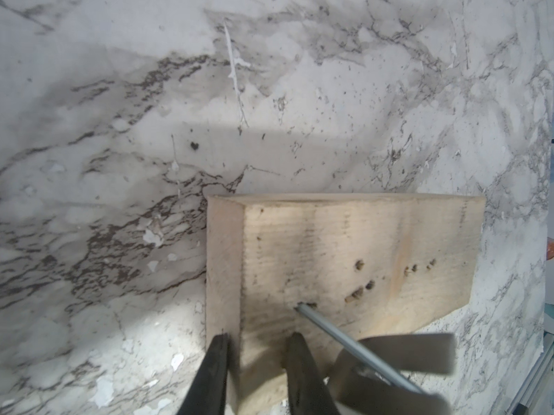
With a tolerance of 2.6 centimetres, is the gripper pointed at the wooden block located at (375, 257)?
no
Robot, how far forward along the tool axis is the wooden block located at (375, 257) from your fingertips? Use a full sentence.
Looking down the gripper's axis, the fingertips are behind the wooden block located at (375, 257) by 1.0 inches.
